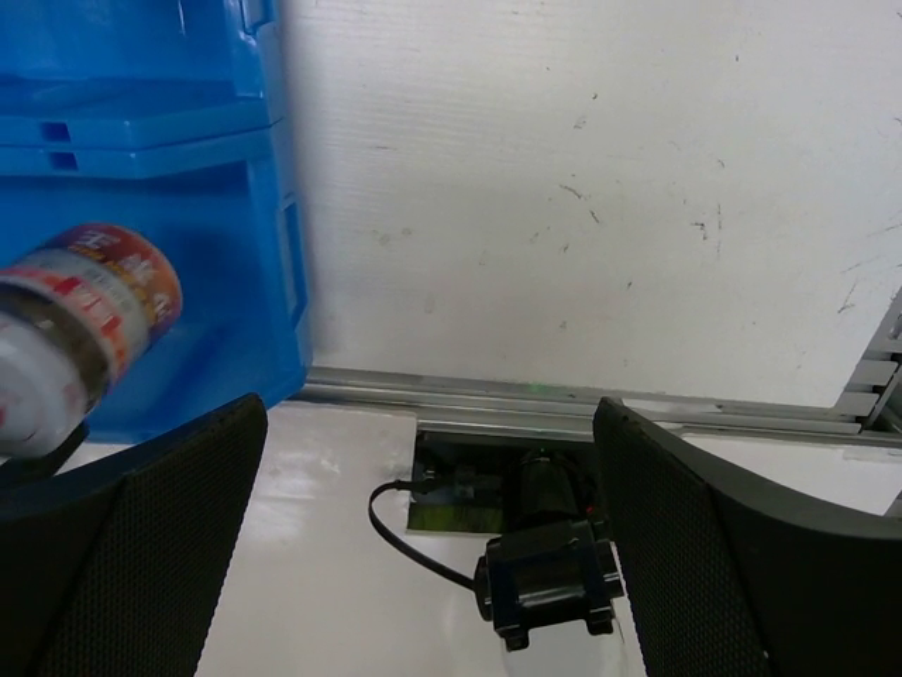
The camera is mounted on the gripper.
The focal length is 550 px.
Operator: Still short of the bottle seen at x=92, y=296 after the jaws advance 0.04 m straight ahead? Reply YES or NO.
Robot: YES
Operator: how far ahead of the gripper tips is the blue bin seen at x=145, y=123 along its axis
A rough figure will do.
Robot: roughly 12 cm
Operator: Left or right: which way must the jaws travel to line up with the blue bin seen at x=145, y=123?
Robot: left
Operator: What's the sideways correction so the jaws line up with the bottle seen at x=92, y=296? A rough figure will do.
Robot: left: 14 cm
